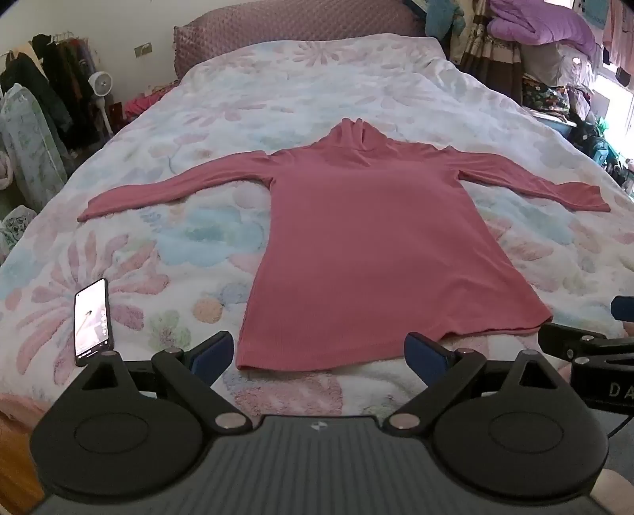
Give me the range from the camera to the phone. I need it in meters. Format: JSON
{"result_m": 0.336}
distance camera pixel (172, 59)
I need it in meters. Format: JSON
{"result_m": 1.856}
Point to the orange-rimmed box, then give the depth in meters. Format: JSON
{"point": null, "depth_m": null}
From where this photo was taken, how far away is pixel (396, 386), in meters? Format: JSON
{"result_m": 0.270}
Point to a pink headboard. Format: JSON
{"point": [293, 28]}
